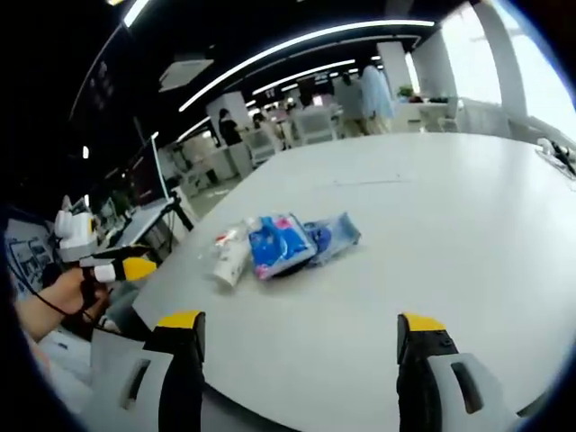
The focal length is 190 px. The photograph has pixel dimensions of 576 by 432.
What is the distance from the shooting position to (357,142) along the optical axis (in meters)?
0.902

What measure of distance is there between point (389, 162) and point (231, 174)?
3.560 metres

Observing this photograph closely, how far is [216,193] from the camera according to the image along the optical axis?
11.064 feet

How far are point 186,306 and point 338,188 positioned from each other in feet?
1.656

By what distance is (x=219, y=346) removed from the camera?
0.246 meters

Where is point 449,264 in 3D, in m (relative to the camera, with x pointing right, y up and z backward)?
(0.246, -0.064, -0.229)

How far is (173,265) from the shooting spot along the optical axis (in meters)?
0.498

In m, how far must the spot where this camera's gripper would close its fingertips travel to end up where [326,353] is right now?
0.135

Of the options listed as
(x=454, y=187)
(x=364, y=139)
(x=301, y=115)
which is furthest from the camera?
(x=301, y=115)

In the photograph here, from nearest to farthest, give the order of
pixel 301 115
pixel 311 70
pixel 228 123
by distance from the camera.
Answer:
pixel 301 115
pixel 228 123
pixel 311 70

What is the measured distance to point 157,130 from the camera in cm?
364.9

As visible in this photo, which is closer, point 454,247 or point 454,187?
point 454,247

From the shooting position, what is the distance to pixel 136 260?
0.180 meters

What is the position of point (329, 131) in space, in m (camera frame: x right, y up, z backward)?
(0.461, 1.291, -2.402)

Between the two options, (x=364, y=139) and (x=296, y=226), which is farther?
(x=364, y=139)

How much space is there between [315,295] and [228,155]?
3751 millimetres

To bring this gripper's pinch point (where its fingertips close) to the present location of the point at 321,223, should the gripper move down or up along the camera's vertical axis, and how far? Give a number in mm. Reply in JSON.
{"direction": "up", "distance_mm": 57}

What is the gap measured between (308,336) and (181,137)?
561.5 cm

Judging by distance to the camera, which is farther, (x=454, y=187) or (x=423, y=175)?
(x=423, y=175)

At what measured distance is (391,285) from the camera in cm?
24.9

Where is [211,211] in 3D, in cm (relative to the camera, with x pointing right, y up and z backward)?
(-35.1, 5.2, -73.2)

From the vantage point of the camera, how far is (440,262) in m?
0.240

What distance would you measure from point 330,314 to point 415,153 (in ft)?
2.215

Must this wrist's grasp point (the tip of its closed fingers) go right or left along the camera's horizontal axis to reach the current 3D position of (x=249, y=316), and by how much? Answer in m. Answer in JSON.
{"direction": "left", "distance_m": 0.090}

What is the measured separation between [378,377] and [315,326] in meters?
0.116

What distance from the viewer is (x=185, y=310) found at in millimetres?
330

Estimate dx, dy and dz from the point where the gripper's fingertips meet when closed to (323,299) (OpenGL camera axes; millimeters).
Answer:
(29, -59, -145)
